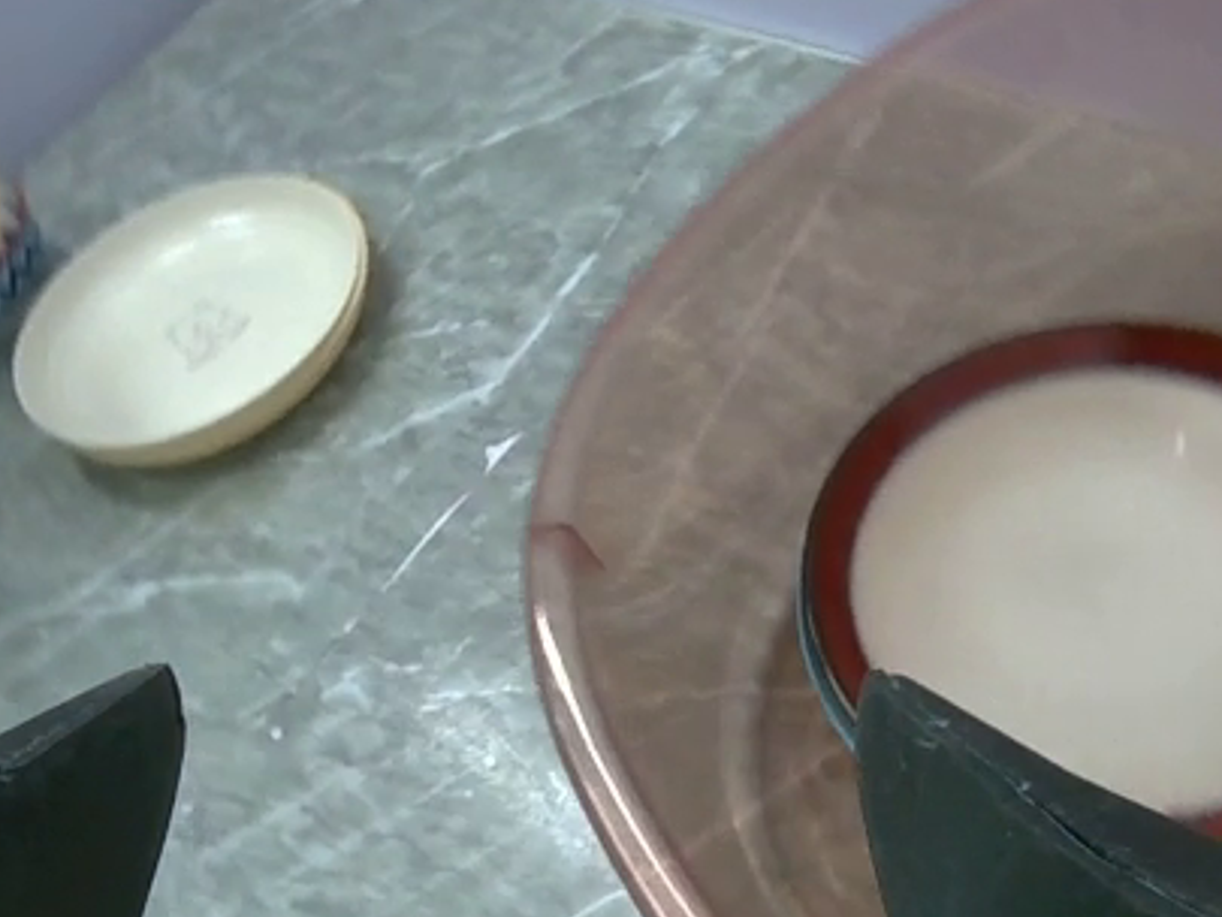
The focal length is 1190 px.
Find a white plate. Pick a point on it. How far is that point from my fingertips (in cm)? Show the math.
Where the fingertips would meet: pixel (511, 699), depth ≈ 14.9 cm
White plate: pixel (206, 315), depth ≈ 65.3 cm
Ahead = object depth − fingertip depth = 65.3 − 14.9 = 50.4 cm
Right of the fingertips ≈ -18.6 cm
Down from the fingertips ≈ -14.9 cm
Straight-line distance = √(ahead² + right² + down²) = √(50.4² + (-18.6)² + (-14.9)²) = 55.8 cm
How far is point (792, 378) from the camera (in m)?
0.504
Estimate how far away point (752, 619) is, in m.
0.466
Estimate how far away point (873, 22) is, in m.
0.605
